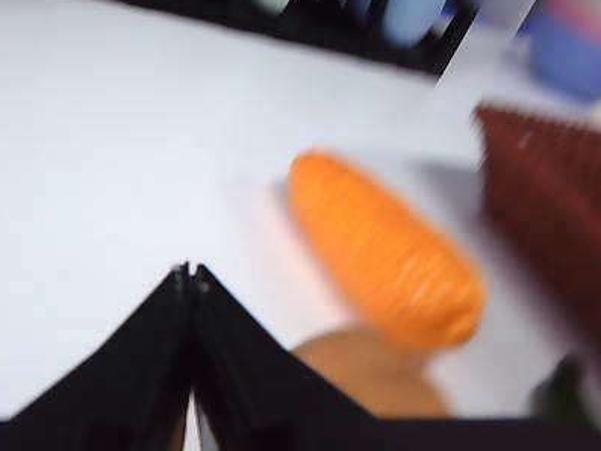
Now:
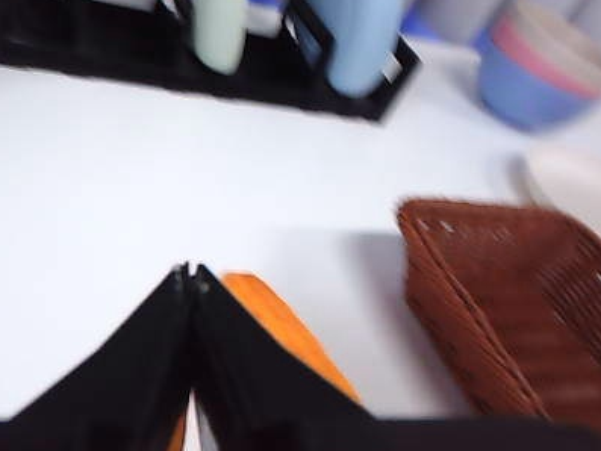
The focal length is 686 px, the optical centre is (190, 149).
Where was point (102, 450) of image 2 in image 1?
on the gripper
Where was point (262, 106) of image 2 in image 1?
[318, 53]
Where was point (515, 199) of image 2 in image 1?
hidden
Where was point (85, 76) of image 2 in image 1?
[141, 10]
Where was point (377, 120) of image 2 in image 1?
[434, 75]
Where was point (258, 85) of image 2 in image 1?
[313, 30]
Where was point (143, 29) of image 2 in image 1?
out of view
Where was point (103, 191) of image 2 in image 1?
[166, 98]
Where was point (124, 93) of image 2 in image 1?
[181, 28]
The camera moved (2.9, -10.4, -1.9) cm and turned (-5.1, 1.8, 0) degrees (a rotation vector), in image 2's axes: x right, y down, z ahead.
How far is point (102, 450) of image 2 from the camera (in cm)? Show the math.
Same point in image 1: it moves with the camera, so can't triangulate
Estimated depth ≈ 6.0 cm
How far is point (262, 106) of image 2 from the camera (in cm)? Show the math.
Same point in image 1: (318, 53)
Lens distortion: small
Without the rotation = (318, 53) rotated by (5.1, -1.8, 0) degrees = (298, -10)
Disparity in y = -10 − 106 = -116 px
Pixels from centre = -10 − 149 = -159 px
Depth = (focal length × move down − pixels from centre × move ahead) / disparity = (686 × (-10.4) − (-159) × (-1.9)) / (-116) = (-7134.4 − 302.1) / (-116) = -7436.5 / (-116) = 64.1 cm
